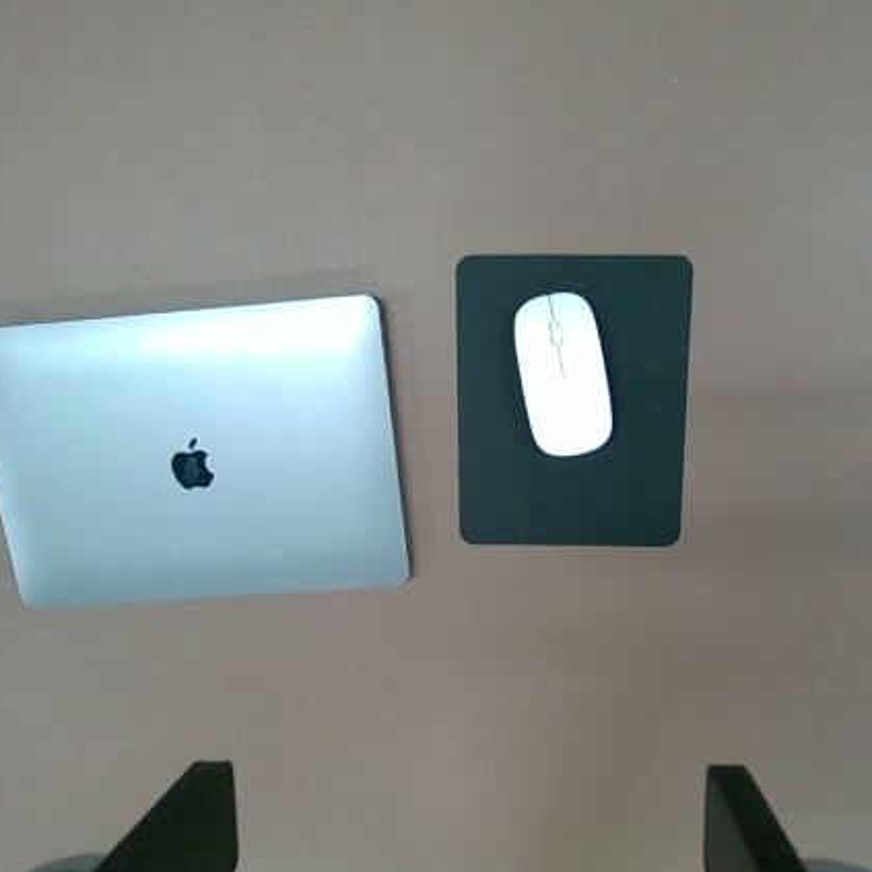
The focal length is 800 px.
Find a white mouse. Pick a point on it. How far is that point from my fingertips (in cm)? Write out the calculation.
Where the fingertips would meet: at (469, 805), depth ≈ 16.4 cm
White mouse: at (557, 339), depth ≈ 53.7 cm
Ahead = object depth − fingertip depth = 53.7 − 16.4 = 37.3 cm
Right of the fingertips ≈ 3.6 cm
Down from the fingertips ≈ -17.3 cm
Distance = √(ahead² + right² + down²) = √(37.3² + 3.6² + (-17.3)²) = 41.3 cm
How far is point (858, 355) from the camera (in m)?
0.564
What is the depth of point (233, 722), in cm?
63.8
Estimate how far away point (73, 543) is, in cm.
60.1
